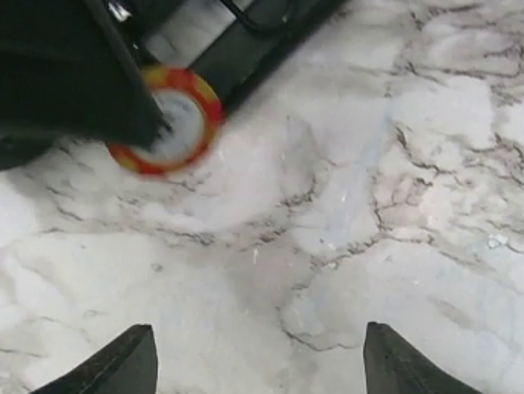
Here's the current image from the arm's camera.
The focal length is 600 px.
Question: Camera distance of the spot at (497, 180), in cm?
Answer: 23.6

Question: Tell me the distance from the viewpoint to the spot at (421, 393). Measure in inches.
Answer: 3.7

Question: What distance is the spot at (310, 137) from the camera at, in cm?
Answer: 27.0

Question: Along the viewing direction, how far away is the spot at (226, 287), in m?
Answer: 0.272

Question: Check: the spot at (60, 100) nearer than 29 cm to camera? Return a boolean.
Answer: True

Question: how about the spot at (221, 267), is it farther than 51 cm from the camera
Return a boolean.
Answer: False

